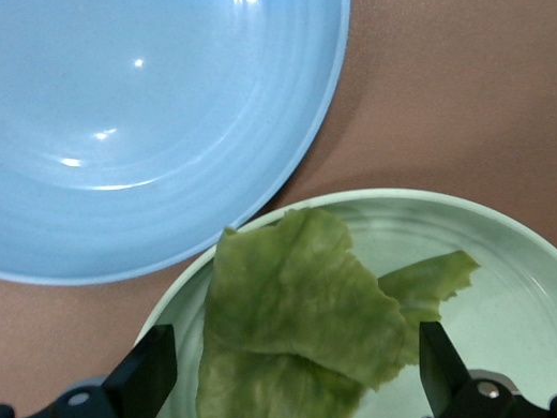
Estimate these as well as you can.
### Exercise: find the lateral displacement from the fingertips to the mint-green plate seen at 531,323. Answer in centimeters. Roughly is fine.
9 right

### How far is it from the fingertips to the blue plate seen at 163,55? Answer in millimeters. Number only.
116

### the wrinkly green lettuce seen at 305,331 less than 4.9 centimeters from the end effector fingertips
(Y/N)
Y.

